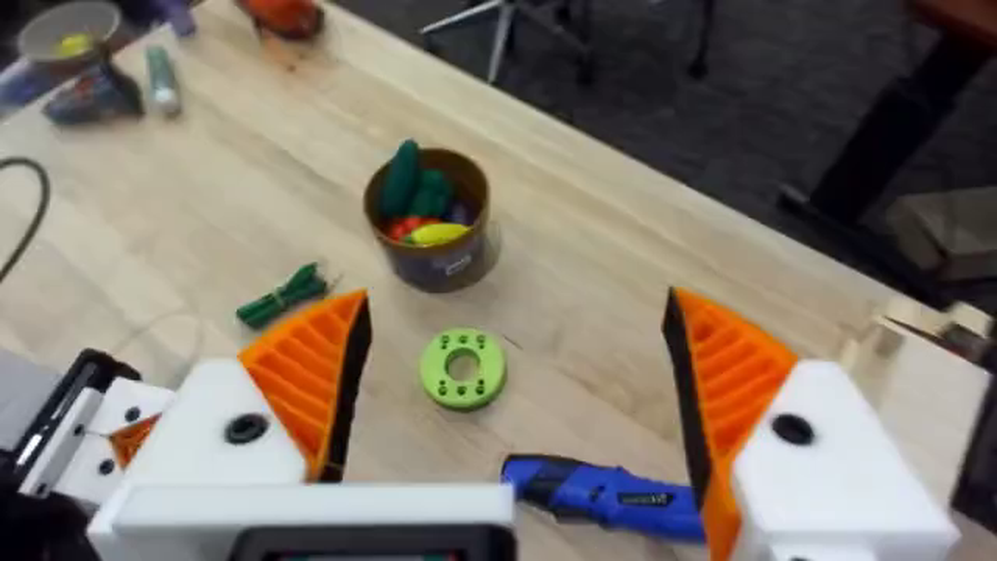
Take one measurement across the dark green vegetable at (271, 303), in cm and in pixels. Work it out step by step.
True size ≈ 9.8 cm
Endpoints: (241, 320), (321, 276)
Size in the image = √((321 − 241)² + (320 − 276)²) = 91 px
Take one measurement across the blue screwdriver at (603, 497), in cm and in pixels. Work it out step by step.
True size ≈ 4.8 cm
Endpoints: (599, 523), (609, 468)
Size in the image = √((609 − 599)² + (523 − 468)²) = 56 px
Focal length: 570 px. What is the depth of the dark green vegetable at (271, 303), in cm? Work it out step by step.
Depth = focal length × true size / size in the image = 570 × 9.8 / 91 = 61.4 cm
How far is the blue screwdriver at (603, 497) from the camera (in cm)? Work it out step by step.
Depth = focal length × true size / size in the image = 570 × 4.8 / 56 = 48.9 cm
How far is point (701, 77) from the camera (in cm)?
222.8
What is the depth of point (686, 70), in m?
2.25
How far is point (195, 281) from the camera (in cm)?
67.8
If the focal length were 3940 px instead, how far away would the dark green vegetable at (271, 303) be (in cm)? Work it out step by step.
Depth = focal length × true size / size in the image = 3940 × 9.8 / 91 = 424.3 cm
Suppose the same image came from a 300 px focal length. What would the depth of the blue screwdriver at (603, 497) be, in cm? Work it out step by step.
Depth = focal length × true size / size in the image = 300 × 4.8 / 56 = 25.7 cm
